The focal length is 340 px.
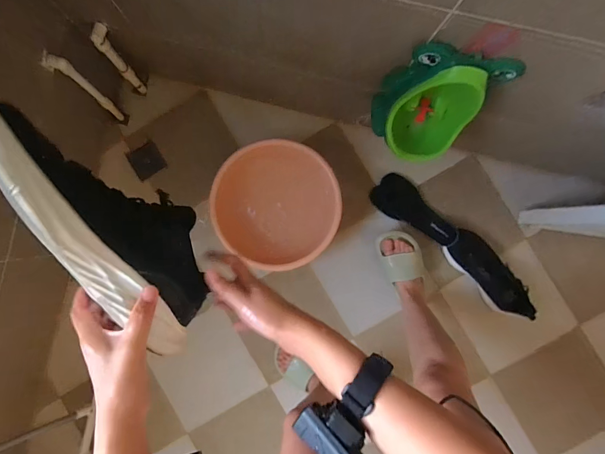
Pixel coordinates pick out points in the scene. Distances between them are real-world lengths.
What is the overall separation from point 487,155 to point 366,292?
57.5 cm

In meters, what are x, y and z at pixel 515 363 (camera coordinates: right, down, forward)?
(0.602, 0.390, 1.054)

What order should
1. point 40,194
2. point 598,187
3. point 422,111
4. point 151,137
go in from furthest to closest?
point 151,137 > point 598,187 > point 422,111 > point 40,194

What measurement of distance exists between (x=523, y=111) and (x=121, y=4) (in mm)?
1106

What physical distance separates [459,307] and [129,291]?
3.262 ft

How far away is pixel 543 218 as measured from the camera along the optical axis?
3.471 feet

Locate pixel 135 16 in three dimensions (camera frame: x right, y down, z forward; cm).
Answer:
(-46.1, -57.7, 90.1)

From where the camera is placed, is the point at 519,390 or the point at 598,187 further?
the point at 519,390

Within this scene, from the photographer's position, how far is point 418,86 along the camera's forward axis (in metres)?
0.659

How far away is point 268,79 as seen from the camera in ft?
3.339

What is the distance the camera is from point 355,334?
1.044 m

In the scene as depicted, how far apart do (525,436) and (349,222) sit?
799 millimetres

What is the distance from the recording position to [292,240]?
1.012 m

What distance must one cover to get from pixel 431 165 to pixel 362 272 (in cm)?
37.1

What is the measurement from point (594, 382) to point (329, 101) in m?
1.103

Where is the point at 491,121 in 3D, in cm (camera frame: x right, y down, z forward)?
(54.9, -31.2, 107.6)

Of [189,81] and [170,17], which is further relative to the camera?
[189,81]

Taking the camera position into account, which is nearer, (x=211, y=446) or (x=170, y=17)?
(x=170, y=17)

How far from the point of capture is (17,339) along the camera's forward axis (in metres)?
0.850

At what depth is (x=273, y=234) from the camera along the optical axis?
0.999 m

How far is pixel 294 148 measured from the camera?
0.929 m

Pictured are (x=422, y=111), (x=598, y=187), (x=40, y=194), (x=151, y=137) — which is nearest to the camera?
(x=40, y=194)

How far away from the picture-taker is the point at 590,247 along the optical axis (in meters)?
1.213
